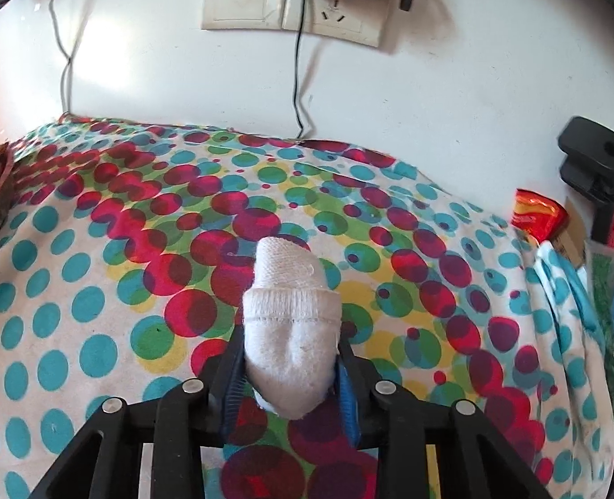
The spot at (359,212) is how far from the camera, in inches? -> 8.1 in.
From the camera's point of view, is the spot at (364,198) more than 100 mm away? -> Yes.
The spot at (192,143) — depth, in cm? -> 24.6 cm.
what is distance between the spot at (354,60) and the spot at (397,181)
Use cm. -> 12.1 cm.
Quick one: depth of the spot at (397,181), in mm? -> 248 mm.
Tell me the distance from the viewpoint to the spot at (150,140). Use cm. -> 24.0 cm.
